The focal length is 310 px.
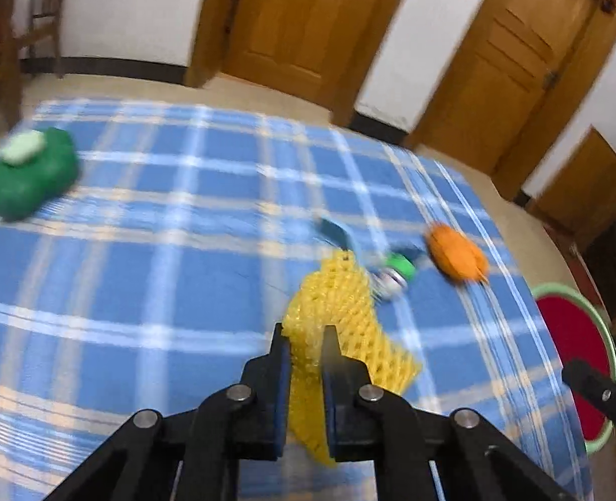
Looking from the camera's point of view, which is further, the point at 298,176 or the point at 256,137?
the point at 256,137

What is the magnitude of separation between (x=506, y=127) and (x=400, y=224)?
2178 mm

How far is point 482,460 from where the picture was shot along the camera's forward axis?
0.047 meters

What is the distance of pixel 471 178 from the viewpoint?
188.9cm

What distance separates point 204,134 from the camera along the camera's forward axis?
10.38 inches

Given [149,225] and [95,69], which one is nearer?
[149,225]

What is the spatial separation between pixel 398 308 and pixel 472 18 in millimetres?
1708

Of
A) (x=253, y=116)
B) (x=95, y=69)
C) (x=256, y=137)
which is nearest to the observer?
(x=256, y=137)

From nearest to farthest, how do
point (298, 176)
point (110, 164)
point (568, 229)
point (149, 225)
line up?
point (149, 225)
point (110, 164)
point (298, 176)
point (568, 229)

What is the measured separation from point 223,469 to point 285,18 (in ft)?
6.506

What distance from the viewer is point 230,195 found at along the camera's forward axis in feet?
0.726

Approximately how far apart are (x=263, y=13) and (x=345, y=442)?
2021 mm

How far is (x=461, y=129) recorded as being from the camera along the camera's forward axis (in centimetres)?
181.2

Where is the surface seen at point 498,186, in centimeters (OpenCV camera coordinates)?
(142.7, -48.3, 197.0)

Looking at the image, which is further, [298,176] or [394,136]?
[394,136]

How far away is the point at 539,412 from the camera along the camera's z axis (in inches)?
6.63

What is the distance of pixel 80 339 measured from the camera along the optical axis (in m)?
0.122

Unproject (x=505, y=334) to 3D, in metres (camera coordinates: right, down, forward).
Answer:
(0.165, 0.070, 0.213)

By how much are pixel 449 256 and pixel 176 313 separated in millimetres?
198

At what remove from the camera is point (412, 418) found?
6.4 cm

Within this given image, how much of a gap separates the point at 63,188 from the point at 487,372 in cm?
33.2

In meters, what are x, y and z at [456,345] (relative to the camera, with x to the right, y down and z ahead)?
(0.104, 0.066, 0.192)

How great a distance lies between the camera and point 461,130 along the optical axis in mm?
1817
